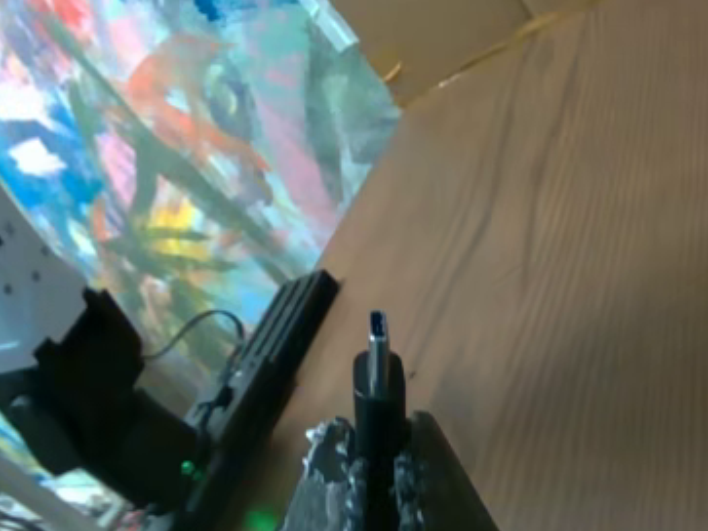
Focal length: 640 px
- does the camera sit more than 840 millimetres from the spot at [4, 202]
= No.
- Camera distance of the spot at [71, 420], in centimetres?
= 37.5
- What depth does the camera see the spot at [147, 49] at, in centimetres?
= 96.3
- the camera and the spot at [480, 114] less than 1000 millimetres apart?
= Yes.
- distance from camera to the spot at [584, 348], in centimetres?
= 31.6
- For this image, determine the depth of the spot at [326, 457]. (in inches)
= 3.2
